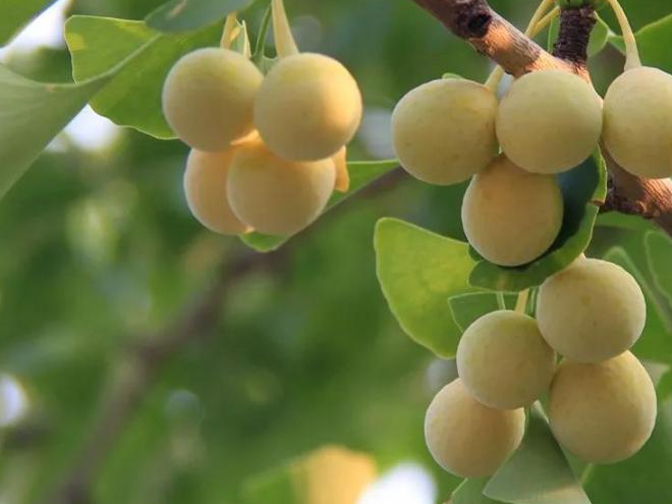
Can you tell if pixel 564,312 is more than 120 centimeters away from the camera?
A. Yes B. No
B. No
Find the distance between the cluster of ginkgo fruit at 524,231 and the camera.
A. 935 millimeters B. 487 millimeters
B. 487 millimeters
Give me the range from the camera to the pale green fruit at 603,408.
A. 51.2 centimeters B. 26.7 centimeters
A. 51.2 centimeters
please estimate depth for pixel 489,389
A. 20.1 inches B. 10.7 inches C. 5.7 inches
A. 20.1 inches
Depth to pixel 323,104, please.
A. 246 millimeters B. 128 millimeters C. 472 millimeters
C. 472 millimeters
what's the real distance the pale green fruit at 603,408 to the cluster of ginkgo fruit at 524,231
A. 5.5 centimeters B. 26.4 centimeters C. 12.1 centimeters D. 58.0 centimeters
A. 5.5 centimeters
